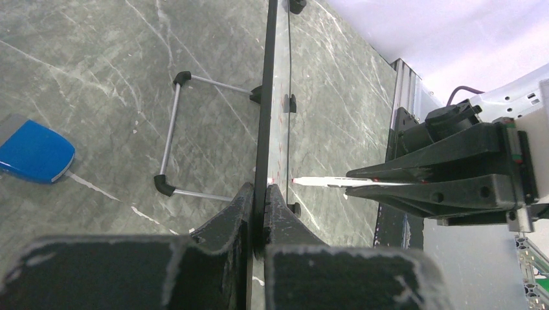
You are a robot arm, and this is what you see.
Prompt: Please tell me the depth of the blue eraser @ (37, 152) as seen from the camera. Measure in cm.
Response: 22.3

Prompt: I need to know whether the white marker @ (309, 181) is less than 21 cm from the hand's fingertips. True or false?
Response: true

Prompt: From the wrist camera, does the blue eraser @ (37, 152) show up left or right of the gripper?
Response: left

